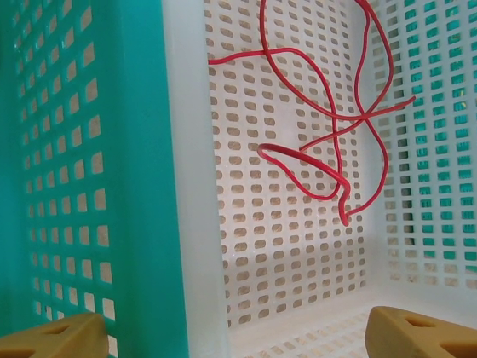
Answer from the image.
Which direction, up or down in its own view, must the hand go to point right at the teal basket seen at (66, 153)? Format: JSON
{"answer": "up"}

how far ahead along the gripper direction is the white perforated plastic basket seen at (303, 277)
Answer in centimetres. Format: JSON
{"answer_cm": 12.9}

Is my end effector aligned on the white perforated plastic basket seen at (303, 277) inside 4.9 cm? Format: JSON
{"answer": false}

Tell me the sideways offset of the teal basket seen at (66, 153) relative to the end effector. Answer in centimetres. Format: JSON Use signs: + is left.
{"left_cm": 5.6}

Distance the end effector must still advance to come level with the teal basket seen at (66, 153), in centimetres? Format: JSON
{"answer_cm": 3.8}

